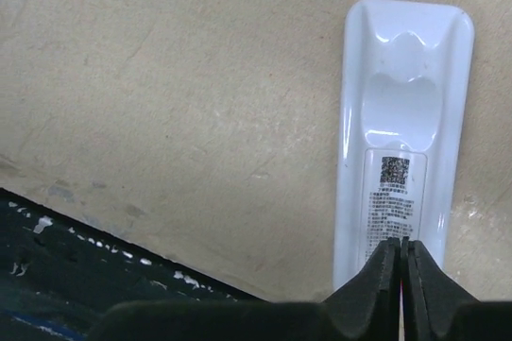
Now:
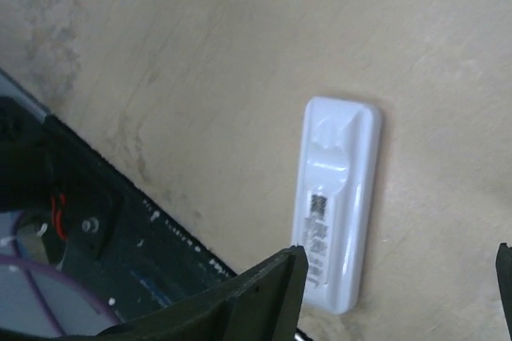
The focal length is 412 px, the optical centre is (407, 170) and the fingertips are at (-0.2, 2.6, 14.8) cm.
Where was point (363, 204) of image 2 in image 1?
[457, 158]
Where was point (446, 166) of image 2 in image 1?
out of view
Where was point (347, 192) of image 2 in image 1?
[437, 146]
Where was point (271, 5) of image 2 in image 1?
out of view
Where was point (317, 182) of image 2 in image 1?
[391, 138]
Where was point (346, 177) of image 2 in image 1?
[437, 126]
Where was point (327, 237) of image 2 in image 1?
[412, 216]
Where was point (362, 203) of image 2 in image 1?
[456, 157]
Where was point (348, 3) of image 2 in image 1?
out of view
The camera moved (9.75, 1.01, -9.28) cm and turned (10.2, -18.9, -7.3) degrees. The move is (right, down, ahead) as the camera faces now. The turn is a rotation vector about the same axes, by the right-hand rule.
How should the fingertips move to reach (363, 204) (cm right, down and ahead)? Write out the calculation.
Match in image 1: (457, 158)
Lens distortion: small
Without the rotation = (457, 158) rotated by (-10.2, 18.9, 7.3) degrees = (604, 252)
Disparity in x = 604 - 363 = 241 px
Pixels from centre = 604 - 407 = 197 px
Depth = (focal length · move right - pixels from centre · move ahead) / disparity = (412 · 9.75 - 197 · (-9.28)) / 241 = (4017 - (-1828.16)) / 241 = 5845.16 / 241 = 24.3 cm
Right of the camera = (x - centre x) · depth / focal length = (363 - 407) · 24.3 / 412 = -2.6 cm
Down from the camera = (y - centre y) · depth / focal length = (204 - 170) · 24.3 / 412 = 2.0 cm
From the fingertips = (right, down, depth) - fingertips = (-2.6, 2.0, 24.3) - (-0.2, 2.6, 14.8) = (-2.4, -0.6, 9.5) cm
If I closed now, would that point be between the fingertips? no
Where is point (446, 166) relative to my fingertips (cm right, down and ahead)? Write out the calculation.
Match in image 1: out of view, so can't triangulate
Depth ≈ 23.4 cm
Right of the camera = (x - centre x) · depth / focal length = (446 - 407) · 23.4 / 412 = 2.2 cm
Down from the camera = (y - centre y) · depth / focal length = (166 - 170) · 23.4 / 412 = -0.2 cm
From the fingertips = (right, down, depth) - fingertips = (2.2, -0.2, 23.4) - (-0.2, 2.6, 14.8) = (2.4, -2.8, 8.6) cm
If I closed now, would that point be between the fingertips? no
